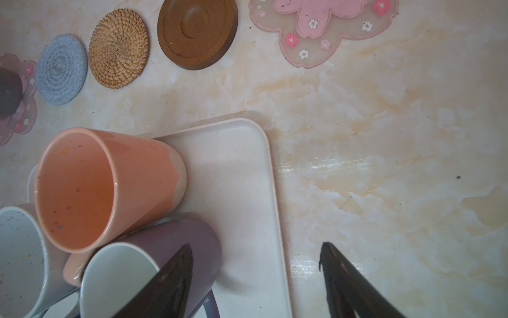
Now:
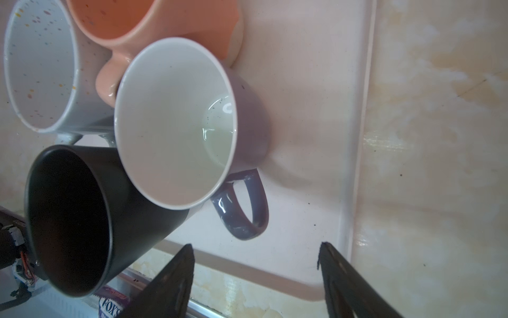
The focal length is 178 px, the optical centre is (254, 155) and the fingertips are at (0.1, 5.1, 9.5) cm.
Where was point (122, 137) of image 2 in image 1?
[85, 316]
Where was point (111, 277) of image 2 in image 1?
out of view
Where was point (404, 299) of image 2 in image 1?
out of view
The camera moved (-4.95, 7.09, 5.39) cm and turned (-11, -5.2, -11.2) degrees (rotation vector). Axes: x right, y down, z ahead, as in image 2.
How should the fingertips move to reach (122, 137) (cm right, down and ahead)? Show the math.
In image 1: (85, 316)
Lens distortion: small, but non-square pixels can throw off triangulation
Depth by eye ≈ 11.3 cm
Right of the camera = (x - centre x) × depth / focal length = (122 - 254) × 11.3 / 178 = -8.4 cm
Down from the camera = (y - centre y) × depth / focal length = (137 - 155) × 11.3 / 178 = -1.1 cm
From the fingertips = (right, down, depth) - fingertips = (-8.4, -1.1, 11.3) - (0.1, 5.1, 9.5) = (-8.5, -6.2, 1.8) cm
Between the fingers? no
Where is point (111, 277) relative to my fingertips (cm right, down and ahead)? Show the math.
In image 1: out of view, so can't triangulate
Depth by eye ≈ 10.0 cm
Right of the camera ≈ -8.0 cm
Down from the camera ≈ 6.4 cm
From the fingertips = (right, down, depth) - fingertips = (-8.0, 6.4, 10.0) - (0.1, 5.1, 9.5) = (-8.1, 1.3, 0.5) cm
Between the fingers? no
